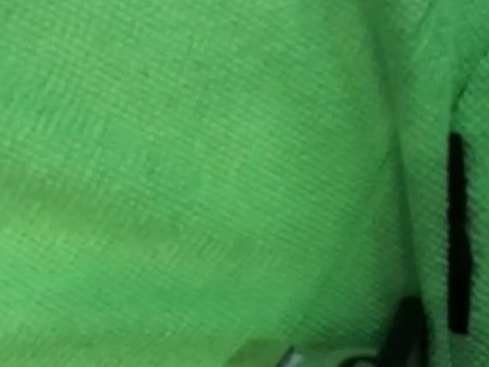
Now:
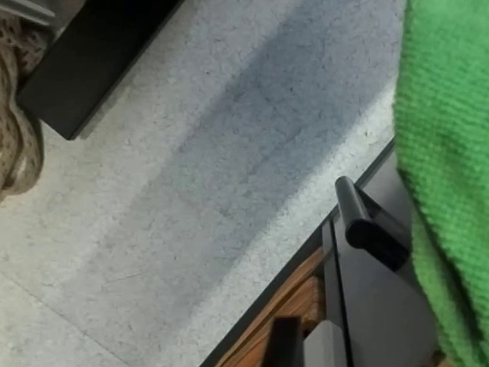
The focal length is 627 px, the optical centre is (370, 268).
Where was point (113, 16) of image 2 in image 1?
out of view
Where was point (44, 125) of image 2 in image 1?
out of view
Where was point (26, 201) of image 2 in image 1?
out of view
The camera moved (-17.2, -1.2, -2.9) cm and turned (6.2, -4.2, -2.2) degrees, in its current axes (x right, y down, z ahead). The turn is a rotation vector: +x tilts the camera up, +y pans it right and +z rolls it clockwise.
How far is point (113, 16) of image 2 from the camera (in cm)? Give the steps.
In image 1: out of view, so can't triangulate
Depth ≈ 65.4 cm
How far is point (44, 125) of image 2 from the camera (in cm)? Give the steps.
In image 1: out of view, so can't triangulate
Depth ≈ 69.5 cm
